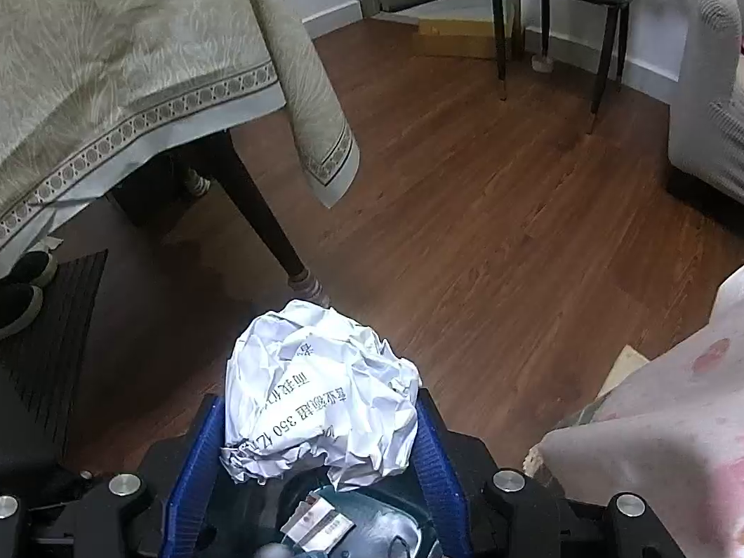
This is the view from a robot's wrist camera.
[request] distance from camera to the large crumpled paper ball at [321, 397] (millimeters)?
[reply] 96 mm
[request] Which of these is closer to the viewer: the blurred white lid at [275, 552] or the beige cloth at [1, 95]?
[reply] the beige cloth
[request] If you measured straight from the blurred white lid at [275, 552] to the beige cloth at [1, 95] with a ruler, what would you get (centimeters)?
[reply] 61.3 cm
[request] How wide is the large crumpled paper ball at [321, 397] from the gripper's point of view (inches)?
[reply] 1.9 in
